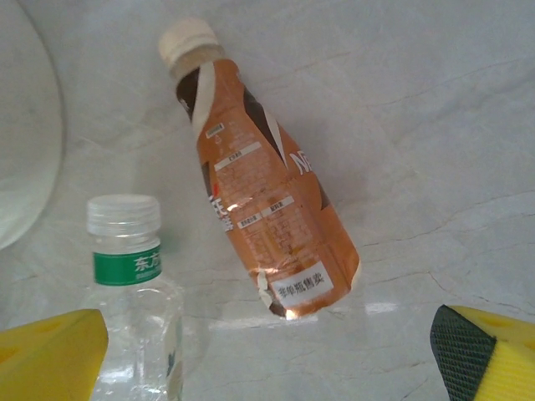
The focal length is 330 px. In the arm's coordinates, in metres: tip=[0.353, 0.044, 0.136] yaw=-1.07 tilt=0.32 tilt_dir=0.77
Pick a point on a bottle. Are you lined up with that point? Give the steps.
Bottle: pixel (290, 240)
Going straight down, the gripper lands at: (279, 256)
Gap right in the image ≈ 0.005 m
Gap up in the image ≈ 0.009 m
Image right, in the arm's axes = (cos(yaw), sin(yaw)) = (cos(-1.07), sin(-1.07)) = (0.480, -0.877)
Image up, in the arm's axes = (-sin(yaw), cos(yaw)) = (0.877, 0.480)
Move = gap right * image right + gap up * image up = 0.005 * (0.480, -0.877) + 0.009 * (0.877, 0.480) = (0.010, 0.000) m
New position = tip + move = (0.353, 0.044) + (0.010, 0.000) = (0.363, 0.044) m
Length of the move = sqrt(0.010^2 + 0.000^2) = 0.010 m
Lined up (within 0.02 m)? 0.010 < 0.02, so yes
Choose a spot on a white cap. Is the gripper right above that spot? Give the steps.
White cap: pixel (190, 33)
Going straight down, the gripper lands at: (279, 256)
Gap right in the image ≈ -0.051 m
Gap up in the image ≈ 0.113 m
Image right, in the arm's axes = (cos(yaw), sin(yaw)) = (cos(-1.07), sin(-1.07)) = (0.480, -0.877)
Image up, in the arm's axes = (-sin(yaw), cos(yaw)) = (0.877, 0.480)
Move = gap right * image right + gap up * image up = -0.051 * (0.480, -0.877) + 0.113 * (0.877, 0.480) = (0.075, 0.099) m
New position = tip + move = (0.353, 0.044) + (0.075, 0.099) = (0.428, 0.143) m
Length of the move = sqrt(0.075^2 + 0.099^2) = 0.124 m
Lined up (within 0.02 m)? 0.124 >= 0.02, so no
